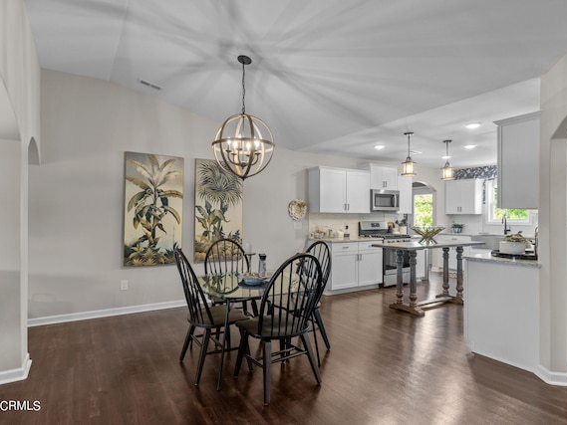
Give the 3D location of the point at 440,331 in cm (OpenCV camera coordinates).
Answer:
(177, 135, 389)

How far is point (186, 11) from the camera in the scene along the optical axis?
2819 mm

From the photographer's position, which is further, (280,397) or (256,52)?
(256,52)

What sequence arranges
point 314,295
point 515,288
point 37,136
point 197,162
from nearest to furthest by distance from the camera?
point 314,295 < point 515,288 < point 37,136 < point 197,162

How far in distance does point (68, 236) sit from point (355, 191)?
465 centimetres

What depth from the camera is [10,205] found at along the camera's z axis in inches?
103

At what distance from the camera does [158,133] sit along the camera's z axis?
467 centimetres

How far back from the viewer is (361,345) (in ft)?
11.2

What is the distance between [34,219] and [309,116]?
3655 mm

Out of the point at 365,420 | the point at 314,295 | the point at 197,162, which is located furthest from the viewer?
the point at 197,162

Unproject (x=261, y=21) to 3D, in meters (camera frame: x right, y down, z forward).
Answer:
(-0.19, -1.61, 2.84)

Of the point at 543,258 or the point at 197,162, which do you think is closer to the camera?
the point at 543,258

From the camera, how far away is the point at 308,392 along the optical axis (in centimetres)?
249

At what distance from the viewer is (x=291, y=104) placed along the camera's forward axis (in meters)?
4.36

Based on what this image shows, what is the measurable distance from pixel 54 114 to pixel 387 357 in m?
4.59

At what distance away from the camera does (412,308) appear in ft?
15.0

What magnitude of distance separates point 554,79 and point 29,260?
18.1ft

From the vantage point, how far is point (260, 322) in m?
2.44

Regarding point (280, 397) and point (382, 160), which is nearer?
point (280, 397)

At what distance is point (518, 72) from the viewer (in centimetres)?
293

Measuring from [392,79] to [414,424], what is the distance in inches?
116

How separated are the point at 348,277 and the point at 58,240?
169 inches

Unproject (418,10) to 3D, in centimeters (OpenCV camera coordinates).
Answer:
(97, -146, 248)
